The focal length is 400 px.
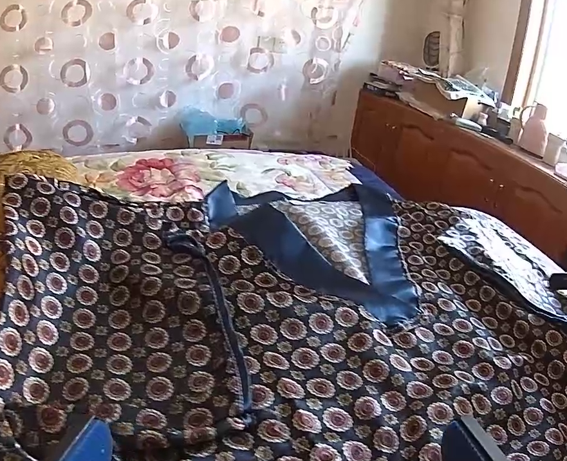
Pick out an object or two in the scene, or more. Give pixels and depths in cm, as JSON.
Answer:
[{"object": "wooden cabinet", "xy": [474, 162], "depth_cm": 153.3}, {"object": "patterned navy shirt", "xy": [313, 394], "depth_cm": 20.4}]

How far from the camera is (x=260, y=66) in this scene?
198.2cm

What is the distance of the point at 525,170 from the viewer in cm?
130.1

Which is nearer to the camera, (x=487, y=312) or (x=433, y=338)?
(x=433, y=338)

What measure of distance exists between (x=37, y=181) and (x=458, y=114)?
178.8 centimetres

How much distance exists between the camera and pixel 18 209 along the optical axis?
0.768 feet

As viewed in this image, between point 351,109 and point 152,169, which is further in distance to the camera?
point 351,109

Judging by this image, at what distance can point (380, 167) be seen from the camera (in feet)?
7.064

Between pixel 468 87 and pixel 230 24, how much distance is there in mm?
1208

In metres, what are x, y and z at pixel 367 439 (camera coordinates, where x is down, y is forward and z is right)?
(0.107, 0.182, 0.045)

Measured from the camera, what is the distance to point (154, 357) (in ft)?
0.690

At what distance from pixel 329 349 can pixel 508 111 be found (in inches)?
75.96

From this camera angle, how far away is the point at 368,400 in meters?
0.203

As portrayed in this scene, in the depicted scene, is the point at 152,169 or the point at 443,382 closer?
the point at 443,382

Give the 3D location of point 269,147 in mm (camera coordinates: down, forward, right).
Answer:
(-470, 2193, -74)

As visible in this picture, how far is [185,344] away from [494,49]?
2198 mm

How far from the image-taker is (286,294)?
26.9 cm

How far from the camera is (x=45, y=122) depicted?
1.679 metres
